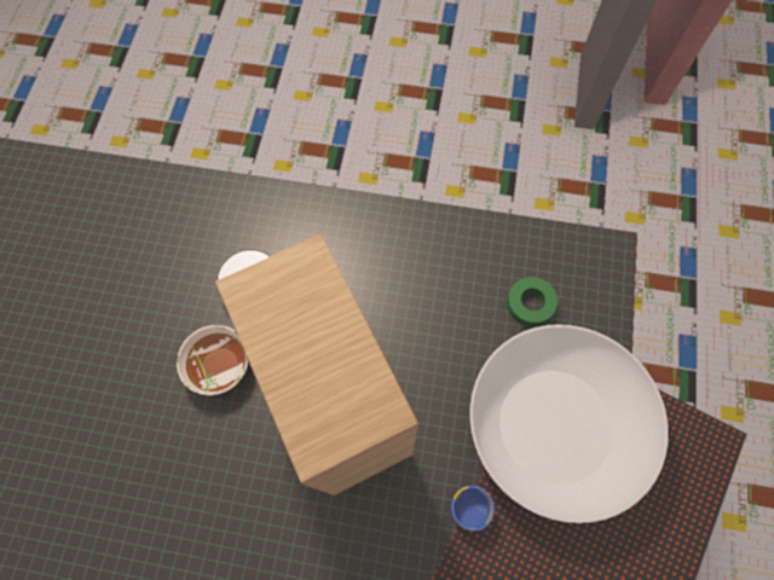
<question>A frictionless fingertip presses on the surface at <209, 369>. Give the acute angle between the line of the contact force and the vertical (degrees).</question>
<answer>Approximately 1 deg.</answer>
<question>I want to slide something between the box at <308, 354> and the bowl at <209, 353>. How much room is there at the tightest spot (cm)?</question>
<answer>Approximately 2.3 cm.</answer>
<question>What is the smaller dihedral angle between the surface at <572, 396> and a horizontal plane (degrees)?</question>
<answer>Approximately 0 deg.</answer>
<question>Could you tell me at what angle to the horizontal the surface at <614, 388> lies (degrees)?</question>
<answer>Approximately 43 deg.</answer>
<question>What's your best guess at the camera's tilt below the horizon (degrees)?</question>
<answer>Approximately 69 deg.</answer>
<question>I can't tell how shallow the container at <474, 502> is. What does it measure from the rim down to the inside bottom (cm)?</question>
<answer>Approximately 2.8 cm.</answer>
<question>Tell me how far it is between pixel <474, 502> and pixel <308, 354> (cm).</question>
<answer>Approximately 32.2 cm.</answer>
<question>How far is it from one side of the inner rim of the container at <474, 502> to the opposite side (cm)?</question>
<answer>Approximately 4.4 cm.</answer>
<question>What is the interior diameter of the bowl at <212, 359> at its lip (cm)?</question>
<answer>Approximately 8.4 cm.</answer>
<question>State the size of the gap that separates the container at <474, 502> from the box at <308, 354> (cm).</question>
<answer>Approximately 6.7 cm.</answer>
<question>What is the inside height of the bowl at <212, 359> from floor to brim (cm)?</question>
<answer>Approximately 3.2 cm.</answer>
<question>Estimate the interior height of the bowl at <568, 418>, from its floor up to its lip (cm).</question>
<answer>Approximately 5.9 cm.</answer>
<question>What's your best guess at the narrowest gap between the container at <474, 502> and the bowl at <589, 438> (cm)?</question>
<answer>Approximately 1.9 cm.</answer>
